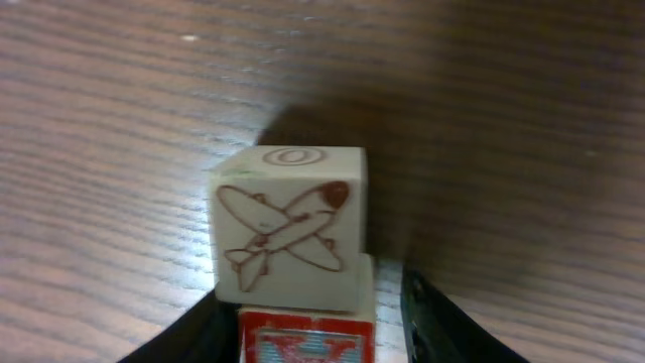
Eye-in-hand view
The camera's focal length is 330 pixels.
Determine the displacement, expressed in the gripper frame, that brings the fingertips to the block at [287, 190]. (Unit: centimeters) Format: JSON Positive means right and up and forward.
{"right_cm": -0.6, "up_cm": 4.4, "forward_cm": -1.7}
Give the up/down error between the gripper's forward axis and the airplane drawing at [287, 227], measured in the wrist camera view. (Unit: centimeters) Format: JSON Positive means up.
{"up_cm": 3.6}
How far to the side of the end effector does the airplane drawing at [287, 227] lie in centimeters? Format: JSON Use signs: + is right.
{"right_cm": -0.6}
